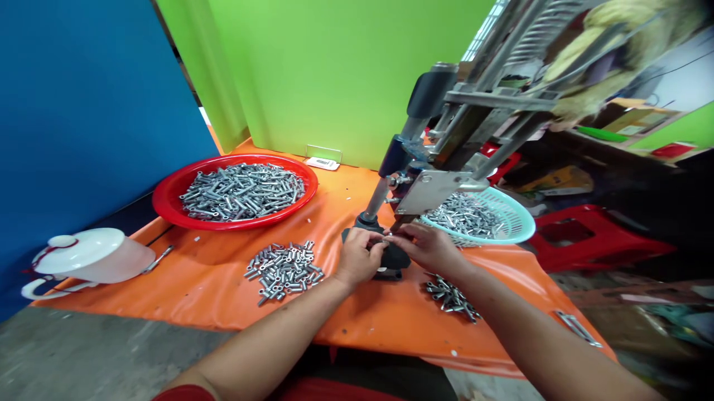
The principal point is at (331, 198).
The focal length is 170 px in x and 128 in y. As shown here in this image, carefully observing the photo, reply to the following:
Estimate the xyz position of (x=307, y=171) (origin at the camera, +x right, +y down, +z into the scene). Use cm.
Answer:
(-6.5, -9.8, 46.7)

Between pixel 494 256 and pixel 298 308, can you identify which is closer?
pixel 298 308

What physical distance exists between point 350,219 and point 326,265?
0.545ft

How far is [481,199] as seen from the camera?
515 millimetres

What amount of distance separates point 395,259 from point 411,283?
0.222 feet

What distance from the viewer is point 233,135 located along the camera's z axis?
68.9 cm

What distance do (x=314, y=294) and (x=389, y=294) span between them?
6.18 inches

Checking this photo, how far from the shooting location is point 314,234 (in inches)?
16.50

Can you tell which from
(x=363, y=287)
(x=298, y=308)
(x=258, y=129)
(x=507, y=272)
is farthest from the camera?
(x=258, y=129)

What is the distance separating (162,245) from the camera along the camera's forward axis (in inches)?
14.46

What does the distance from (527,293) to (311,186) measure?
0.550m

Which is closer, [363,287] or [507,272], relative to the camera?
[363,287]

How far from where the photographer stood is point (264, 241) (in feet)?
1.290

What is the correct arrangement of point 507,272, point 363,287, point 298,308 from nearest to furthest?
point 298,308 → point 363,287 → point 507,272

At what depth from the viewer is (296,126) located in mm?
612

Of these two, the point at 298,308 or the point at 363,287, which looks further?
the point at 363,287

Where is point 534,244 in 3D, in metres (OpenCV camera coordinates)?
(1.349, 0.397, 1.150)

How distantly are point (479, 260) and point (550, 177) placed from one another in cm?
205.8

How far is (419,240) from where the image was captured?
0.850ft

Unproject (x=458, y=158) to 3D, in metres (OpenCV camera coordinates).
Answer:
(0.116, -0.050, 0.160)

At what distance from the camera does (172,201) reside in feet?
1.184

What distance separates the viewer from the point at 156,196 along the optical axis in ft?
1.127

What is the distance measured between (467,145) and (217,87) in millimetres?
730
